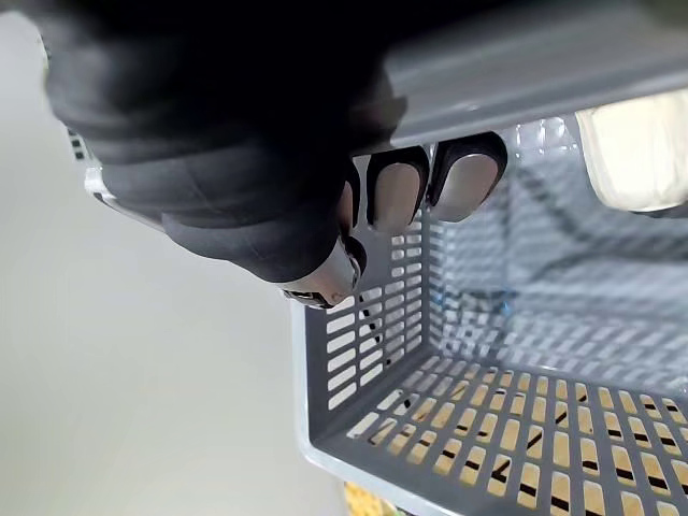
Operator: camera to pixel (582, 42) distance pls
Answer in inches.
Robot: 1.9 inches
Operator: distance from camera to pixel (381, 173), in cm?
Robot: 9.1 centimeters
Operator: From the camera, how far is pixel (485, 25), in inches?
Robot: 2.0 inches
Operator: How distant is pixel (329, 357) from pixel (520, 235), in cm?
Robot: 19.2 centimeters
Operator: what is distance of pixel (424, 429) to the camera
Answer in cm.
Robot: 23.4 centimeters
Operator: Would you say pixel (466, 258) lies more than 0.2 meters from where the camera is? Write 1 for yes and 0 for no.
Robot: 1
